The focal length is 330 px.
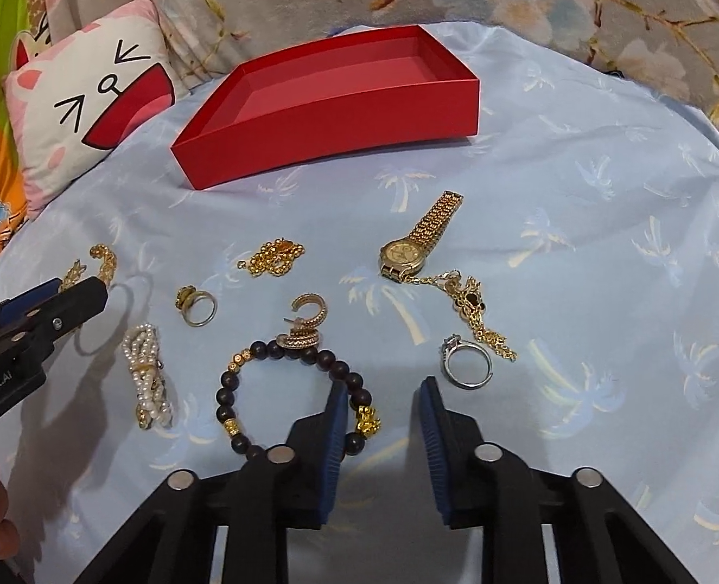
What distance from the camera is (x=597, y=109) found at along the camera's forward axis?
9.71 inches

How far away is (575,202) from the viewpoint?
189 mm

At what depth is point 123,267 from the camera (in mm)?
209

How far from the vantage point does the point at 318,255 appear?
7.21 inches

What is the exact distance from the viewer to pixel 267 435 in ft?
0.40

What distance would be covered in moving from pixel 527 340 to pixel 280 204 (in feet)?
0.57

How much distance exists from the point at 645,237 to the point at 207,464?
10.67 inches

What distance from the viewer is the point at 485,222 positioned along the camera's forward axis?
18.4 centimetres

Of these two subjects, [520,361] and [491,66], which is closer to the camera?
[520,361]

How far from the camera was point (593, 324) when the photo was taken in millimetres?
131

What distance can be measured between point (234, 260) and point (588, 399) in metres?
0.20

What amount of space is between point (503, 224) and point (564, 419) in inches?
4.62

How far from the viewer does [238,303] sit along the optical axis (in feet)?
0.56

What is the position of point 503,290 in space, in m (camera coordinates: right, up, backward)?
(0.069, 0.001, -0.151)

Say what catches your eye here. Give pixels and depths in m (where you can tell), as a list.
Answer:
- gold watch (415, 247): 0.169 m
- dark bead bracelet (230, 377)

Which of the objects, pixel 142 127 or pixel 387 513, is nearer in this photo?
pixel 387 513

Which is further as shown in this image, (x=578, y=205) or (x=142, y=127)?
(x=142, y=127)

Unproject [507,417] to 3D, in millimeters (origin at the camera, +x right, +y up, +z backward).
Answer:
(56, -48, -113)
